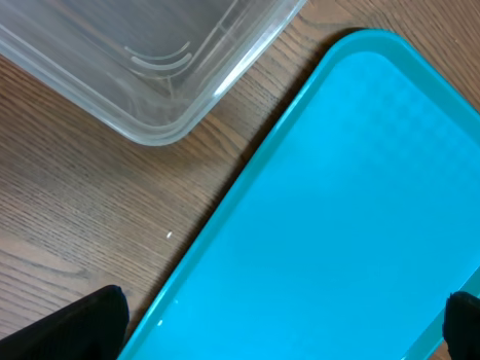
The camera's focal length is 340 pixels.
Operator: From the jaws, how far left or right is the teal tray seen at (380,212), in centimetres?
Robot: 8.9 centimeters right, approximately.
Operator: What is the depth gap between the gripper fingertips and the teal tray seen at (380,212), along the approach direction only, in centimetres?
Robot: 20.2 centimeters more.
